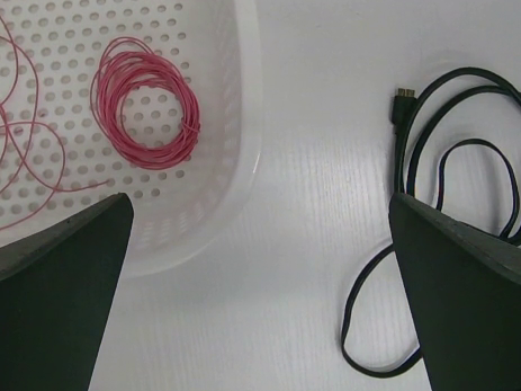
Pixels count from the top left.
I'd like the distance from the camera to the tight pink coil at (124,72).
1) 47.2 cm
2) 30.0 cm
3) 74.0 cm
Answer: 2
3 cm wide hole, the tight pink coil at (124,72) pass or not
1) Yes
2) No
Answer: 2
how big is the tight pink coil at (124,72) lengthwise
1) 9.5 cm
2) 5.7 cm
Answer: 1
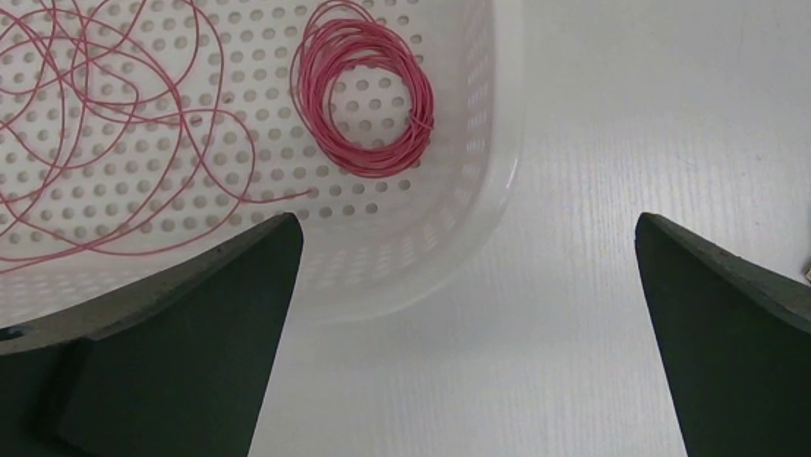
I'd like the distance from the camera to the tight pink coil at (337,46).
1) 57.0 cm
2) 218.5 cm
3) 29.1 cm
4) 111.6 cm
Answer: 3
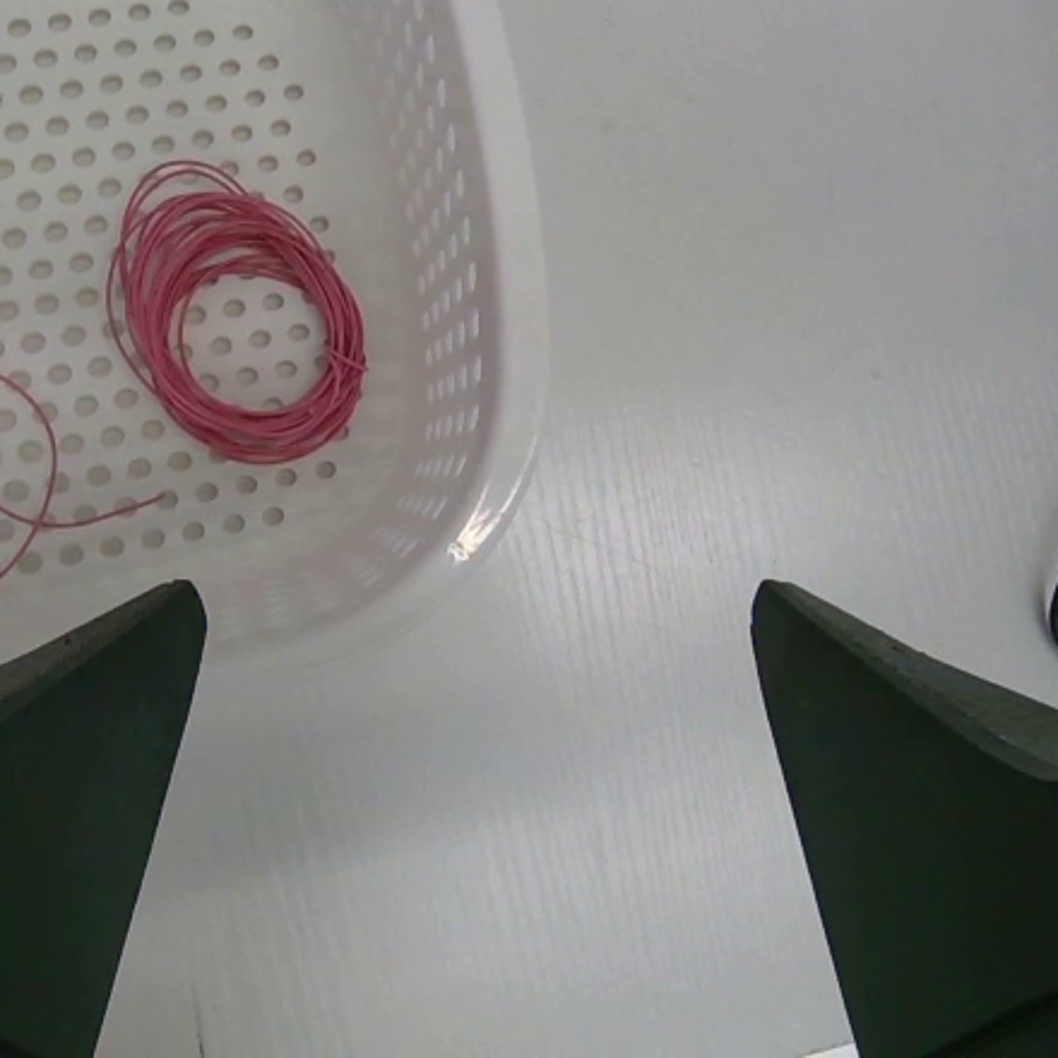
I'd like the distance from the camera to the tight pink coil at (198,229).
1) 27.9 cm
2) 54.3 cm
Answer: 1
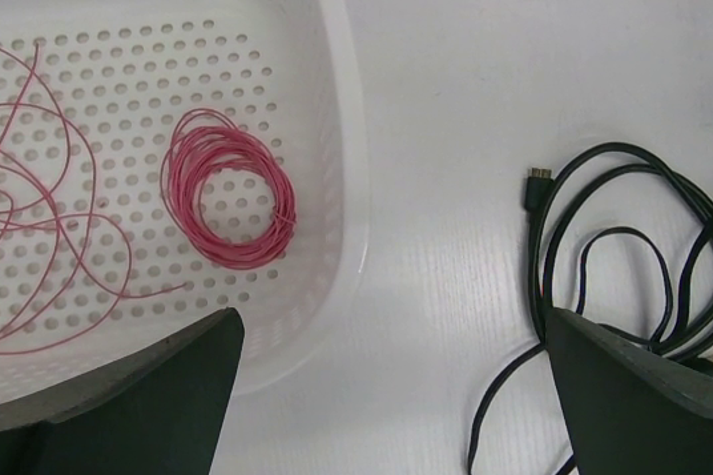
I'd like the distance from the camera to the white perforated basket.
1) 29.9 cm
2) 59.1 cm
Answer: 1
